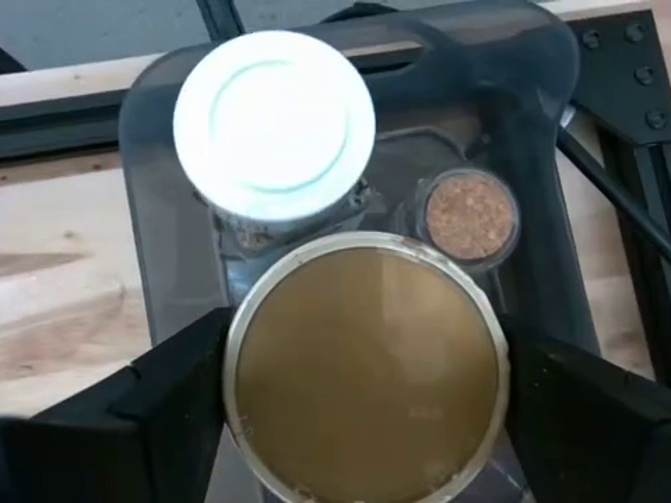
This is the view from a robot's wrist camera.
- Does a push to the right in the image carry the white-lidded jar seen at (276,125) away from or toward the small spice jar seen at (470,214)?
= toward
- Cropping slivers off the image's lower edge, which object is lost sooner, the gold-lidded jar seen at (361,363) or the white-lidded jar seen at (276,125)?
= the gold-lidded jar
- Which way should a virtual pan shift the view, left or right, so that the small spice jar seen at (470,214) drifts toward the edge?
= left
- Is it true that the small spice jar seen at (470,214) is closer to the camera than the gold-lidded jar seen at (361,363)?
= no
